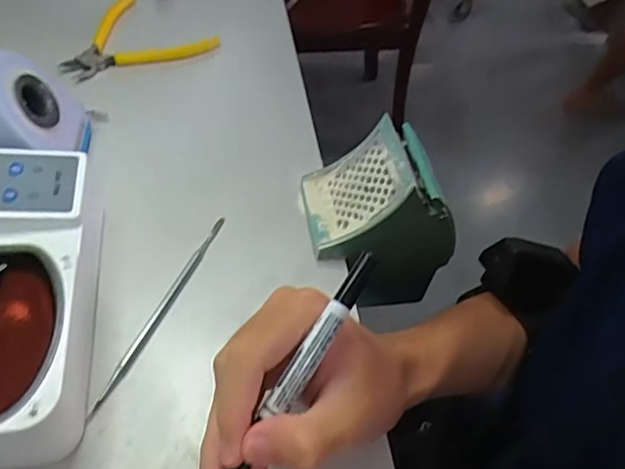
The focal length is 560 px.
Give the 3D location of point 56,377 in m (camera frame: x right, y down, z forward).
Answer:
(-0.131, 0.073, 0.284)

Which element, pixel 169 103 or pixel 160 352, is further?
pixel 169 103

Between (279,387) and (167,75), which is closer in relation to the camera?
(279,387)

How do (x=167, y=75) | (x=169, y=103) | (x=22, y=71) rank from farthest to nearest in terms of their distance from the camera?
(x=169, y=103)
(x=167, y=75)
(x=22, y=71)

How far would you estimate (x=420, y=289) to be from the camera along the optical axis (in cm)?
47.5

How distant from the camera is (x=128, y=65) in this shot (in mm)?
573

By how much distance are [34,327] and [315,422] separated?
17.7 centimetres

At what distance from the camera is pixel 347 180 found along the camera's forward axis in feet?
1.409

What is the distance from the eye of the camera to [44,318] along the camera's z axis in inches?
12.50

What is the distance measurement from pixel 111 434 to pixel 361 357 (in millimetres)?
155

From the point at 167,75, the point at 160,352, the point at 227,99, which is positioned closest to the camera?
the point at 160,352

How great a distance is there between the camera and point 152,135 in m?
0.735

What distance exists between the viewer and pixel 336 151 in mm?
2199

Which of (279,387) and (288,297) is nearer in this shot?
(279,387)

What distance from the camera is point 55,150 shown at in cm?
38.2

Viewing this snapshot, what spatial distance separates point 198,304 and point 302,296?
0.129 m

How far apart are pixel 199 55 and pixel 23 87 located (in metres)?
0.244

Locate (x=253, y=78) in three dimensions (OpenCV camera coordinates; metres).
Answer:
(-0.086, -0.228, 0.816)

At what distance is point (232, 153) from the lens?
3.023 feet

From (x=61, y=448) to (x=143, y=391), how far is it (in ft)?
0.172

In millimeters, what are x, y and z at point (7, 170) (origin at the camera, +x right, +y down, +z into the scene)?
(-197, -41, 358)

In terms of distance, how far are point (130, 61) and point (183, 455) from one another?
0.419m

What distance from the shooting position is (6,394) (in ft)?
0.958
